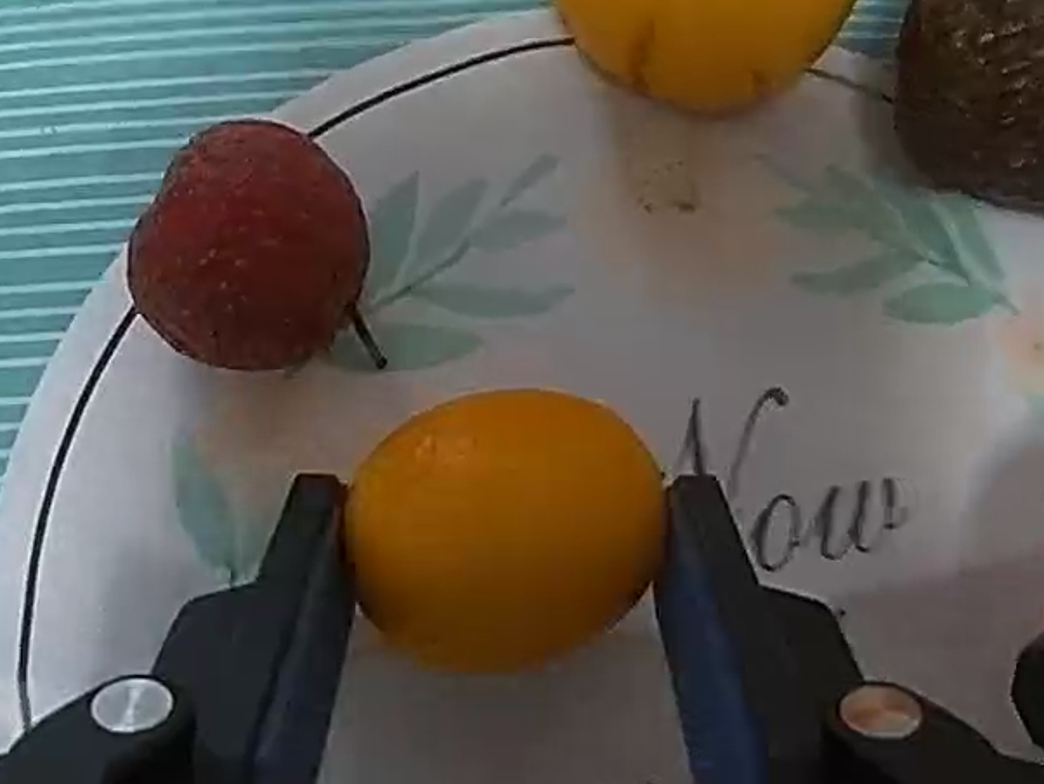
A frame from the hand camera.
[INFO] the small orange citrus aperture needed: 0.03 m
[INFO] the small orange citrus camera depth: 0.11 m
